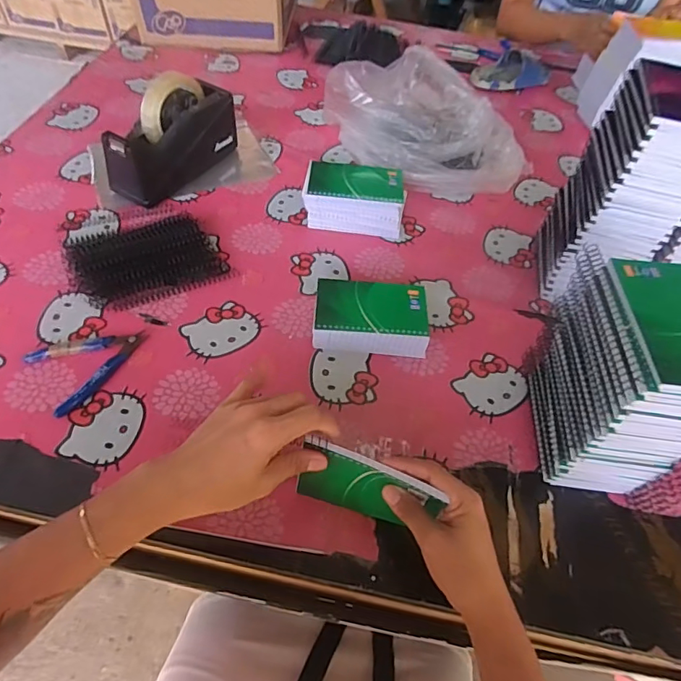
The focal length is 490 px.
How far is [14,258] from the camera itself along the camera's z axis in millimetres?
625

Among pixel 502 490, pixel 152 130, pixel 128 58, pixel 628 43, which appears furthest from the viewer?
pixel 128 58

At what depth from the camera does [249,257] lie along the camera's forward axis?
65.7 cm

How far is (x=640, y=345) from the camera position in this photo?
0.373 metres

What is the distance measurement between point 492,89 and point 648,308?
2.529ft

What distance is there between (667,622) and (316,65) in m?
1.060

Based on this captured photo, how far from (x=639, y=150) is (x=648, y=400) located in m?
0.265

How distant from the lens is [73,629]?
1132mm

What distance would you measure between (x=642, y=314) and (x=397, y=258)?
34.4 centimetres

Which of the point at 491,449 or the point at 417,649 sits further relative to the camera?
the point at 417,649

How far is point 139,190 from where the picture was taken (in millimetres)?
673

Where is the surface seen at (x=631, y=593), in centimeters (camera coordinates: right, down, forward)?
(26.2, 22.7, 44.2)

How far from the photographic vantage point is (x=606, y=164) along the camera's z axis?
53.2cm

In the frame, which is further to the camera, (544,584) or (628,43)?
(628,43)

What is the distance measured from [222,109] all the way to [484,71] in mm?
604

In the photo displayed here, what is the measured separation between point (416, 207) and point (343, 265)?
0.586 feet

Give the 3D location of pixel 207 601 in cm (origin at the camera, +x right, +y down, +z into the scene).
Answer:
(-16.3, 31.8, 59.9)

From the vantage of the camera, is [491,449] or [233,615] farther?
[233,615]

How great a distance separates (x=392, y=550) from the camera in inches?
17.51

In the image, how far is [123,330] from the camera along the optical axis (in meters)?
0.569

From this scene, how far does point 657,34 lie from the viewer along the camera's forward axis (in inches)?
32.47

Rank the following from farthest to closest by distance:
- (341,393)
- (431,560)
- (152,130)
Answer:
(152,130) → (341,393) → (431,560)

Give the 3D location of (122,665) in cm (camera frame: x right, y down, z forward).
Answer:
(-49.3, 73.4, 111.1)
